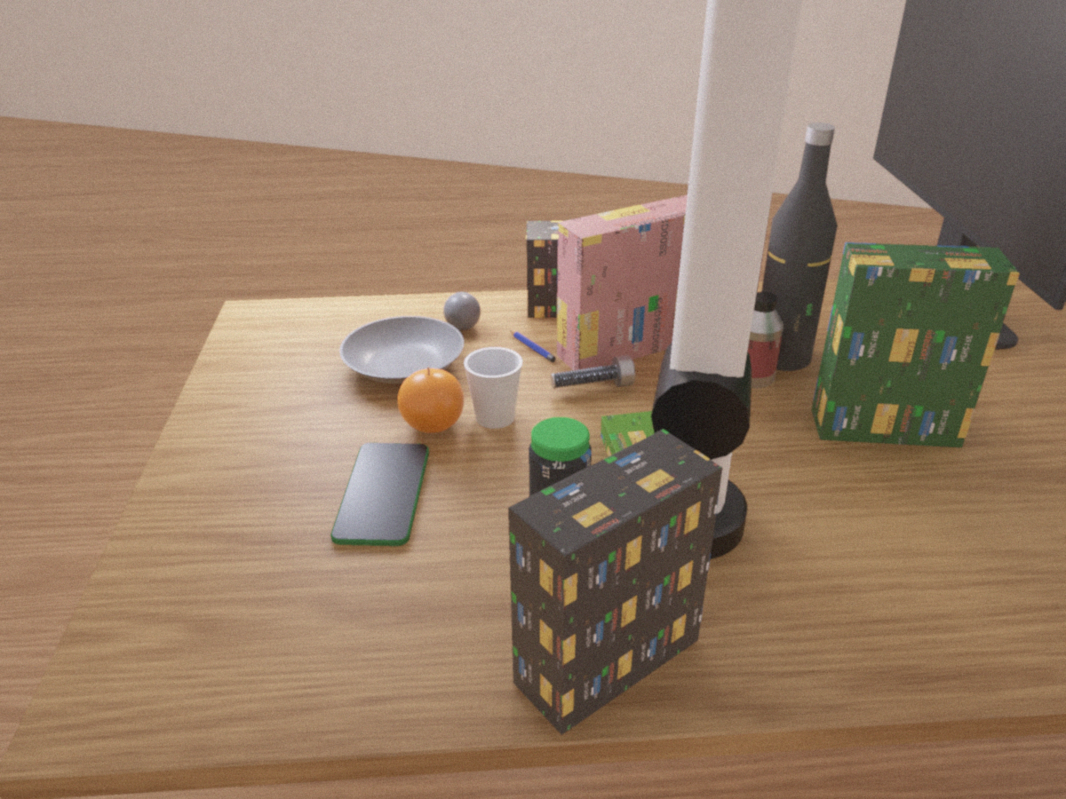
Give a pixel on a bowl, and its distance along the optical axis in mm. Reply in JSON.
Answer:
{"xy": [401, 347], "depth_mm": 1177}

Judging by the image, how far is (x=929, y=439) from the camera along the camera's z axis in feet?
3.24

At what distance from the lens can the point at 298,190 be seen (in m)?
3.50

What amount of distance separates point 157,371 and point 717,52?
2.09 metres

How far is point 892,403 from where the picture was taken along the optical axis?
38.05 inches

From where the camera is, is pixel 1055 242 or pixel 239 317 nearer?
pixel 1055 242

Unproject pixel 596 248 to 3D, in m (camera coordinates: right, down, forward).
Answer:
(0.075, -0.178, 1.036)

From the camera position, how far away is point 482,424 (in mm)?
1030

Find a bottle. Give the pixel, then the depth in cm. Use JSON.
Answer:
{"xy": [764, 340], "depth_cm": 105.7}

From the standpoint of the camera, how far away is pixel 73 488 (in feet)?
6.41

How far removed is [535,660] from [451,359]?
526 millimetres

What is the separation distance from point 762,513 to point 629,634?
279 mm

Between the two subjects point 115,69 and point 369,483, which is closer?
point 369,483

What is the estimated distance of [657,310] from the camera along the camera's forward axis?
113.1cm

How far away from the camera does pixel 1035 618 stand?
0.78 metres

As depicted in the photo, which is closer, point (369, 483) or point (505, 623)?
point (505, 623)

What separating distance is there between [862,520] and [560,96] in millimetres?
2930

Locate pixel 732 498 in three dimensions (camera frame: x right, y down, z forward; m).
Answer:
(0.196, 0.097, 0.866)

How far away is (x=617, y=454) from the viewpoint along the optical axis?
66.9 cm
